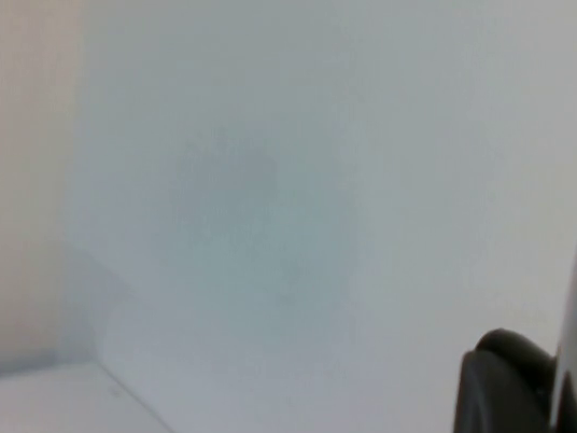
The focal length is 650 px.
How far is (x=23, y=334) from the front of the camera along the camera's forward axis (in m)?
1.147

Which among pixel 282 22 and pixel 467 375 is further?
pixel 282 22

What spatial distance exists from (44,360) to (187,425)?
15.76 inches

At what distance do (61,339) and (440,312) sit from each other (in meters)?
0.870

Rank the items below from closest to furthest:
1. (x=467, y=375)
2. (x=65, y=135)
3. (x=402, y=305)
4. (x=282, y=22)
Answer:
1. (x=467, y=375)
2. (x=402, y=305)
3. (x=282, y=22)
4. (x=65, y=135)

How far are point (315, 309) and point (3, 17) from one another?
647 mm

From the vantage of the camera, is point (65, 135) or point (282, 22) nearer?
point (282, 22)

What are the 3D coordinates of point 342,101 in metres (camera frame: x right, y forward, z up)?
(0.052, 0.630, 0.110)

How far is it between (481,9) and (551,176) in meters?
0.141

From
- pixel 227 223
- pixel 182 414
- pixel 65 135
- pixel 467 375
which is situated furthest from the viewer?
pixel 65 135

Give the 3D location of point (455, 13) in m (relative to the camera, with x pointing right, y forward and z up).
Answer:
(0.133, 0.526, 0.161)

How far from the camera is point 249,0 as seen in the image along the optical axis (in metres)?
0.742

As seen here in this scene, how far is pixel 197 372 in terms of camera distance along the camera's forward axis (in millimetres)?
889

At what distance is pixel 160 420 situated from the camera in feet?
3.257

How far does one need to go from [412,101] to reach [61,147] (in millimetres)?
698

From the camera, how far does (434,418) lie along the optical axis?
57.1 centimetres

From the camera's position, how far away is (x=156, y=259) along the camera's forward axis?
951 millimetres

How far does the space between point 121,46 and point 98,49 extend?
87mm

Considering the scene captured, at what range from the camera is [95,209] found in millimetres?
1103

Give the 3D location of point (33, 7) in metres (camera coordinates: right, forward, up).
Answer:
(-0.379, 0.976, 0.312)

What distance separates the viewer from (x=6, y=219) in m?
1.057

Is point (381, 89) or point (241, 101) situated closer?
point (381, 89)

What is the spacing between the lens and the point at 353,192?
0.627 m
